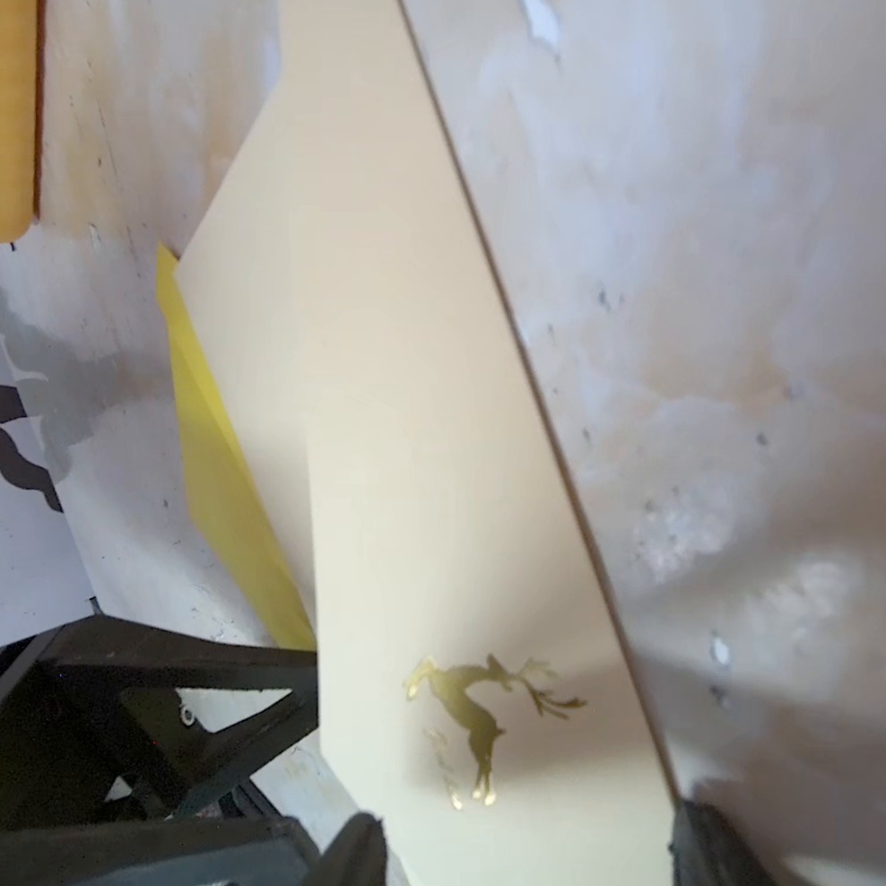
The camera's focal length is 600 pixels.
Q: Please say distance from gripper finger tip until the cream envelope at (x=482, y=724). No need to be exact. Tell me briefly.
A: Looks like 38 mm.
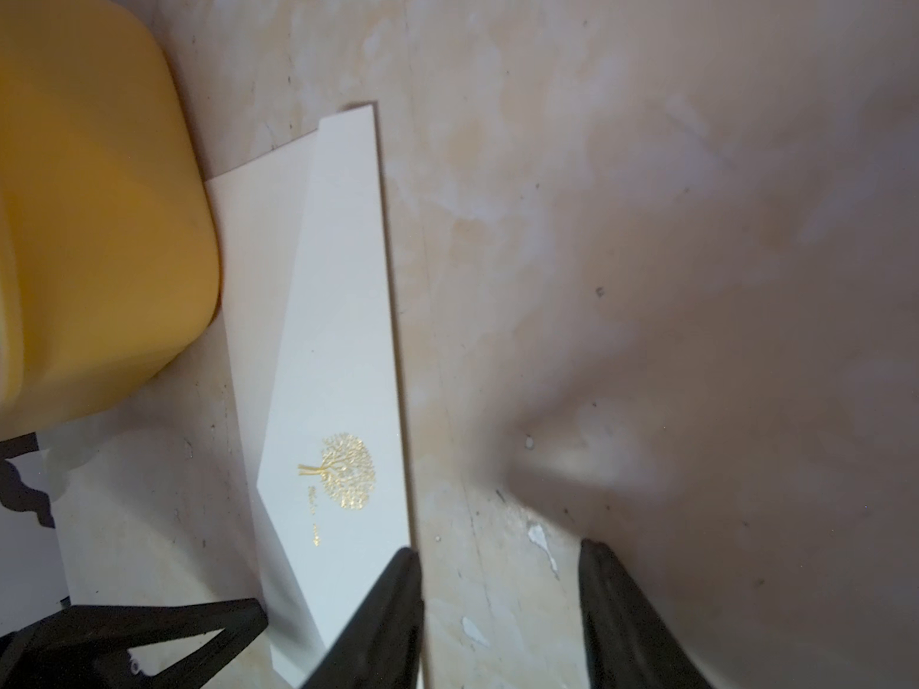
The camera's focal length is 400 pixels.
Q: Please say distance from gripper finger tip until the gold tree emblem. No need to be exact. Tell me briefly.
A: Looks like 79 mm.
